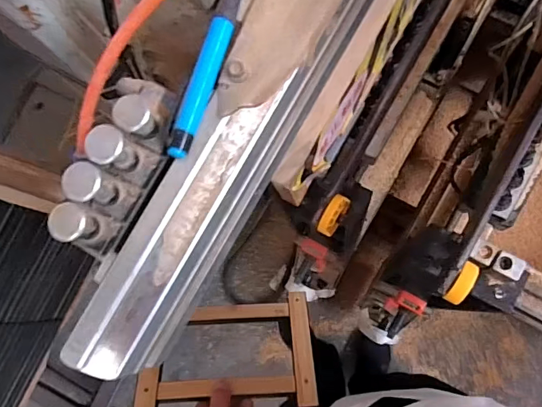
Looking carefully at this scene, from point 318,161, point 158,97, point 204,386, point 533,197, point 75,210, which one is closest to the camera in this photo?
point 75,210

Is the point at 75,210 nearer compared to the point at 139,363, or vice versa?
the point at 75,210

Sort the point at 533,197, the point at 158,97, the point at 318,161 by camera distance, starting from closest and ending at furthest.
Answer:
1. the point at 158,97
2. the point at 318,161
3. the point at 533,197

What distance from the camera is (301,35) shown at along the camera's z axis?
0.252 metres

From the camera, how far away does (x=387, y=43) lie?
465mm

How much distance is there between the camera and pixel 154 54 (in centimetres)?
38.2

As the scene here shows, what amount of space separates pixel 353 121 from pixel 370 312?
0.801 metres

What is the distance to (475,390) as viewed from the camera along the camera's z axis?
132.2 cm

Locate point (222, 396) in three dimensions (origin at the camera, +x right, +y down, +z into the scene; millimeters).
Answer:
(-61, 251, 554)

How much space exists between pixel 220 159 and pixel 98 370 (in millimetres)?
133

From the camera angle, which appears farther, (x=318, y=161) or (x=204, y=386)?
(x=204, y=386)

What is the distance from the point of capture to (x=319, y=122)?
394 mm

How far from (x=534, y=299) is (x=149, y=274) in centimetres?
113.0

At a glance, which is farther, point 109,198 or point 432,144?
point 432,144

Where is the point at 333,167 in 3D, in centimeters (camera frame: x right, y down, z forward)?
(7.2, -3.8, 50.7)

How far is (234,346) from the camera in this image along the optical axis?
1494 mm

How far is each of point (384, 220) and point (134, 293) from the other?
42.89 inches

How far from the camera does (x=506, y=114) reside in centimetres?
64.9

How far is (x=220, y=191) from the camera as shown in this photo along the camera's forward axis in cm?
25.3

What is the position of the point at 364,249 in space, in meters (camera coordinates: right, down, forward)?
(0.310, 0.156, 1.431)

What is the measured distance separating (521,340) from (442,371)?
26.8 cm

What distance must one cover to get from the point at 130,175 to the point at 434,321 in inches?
54.32

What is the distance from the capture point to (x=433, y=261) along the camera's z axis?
0.542m
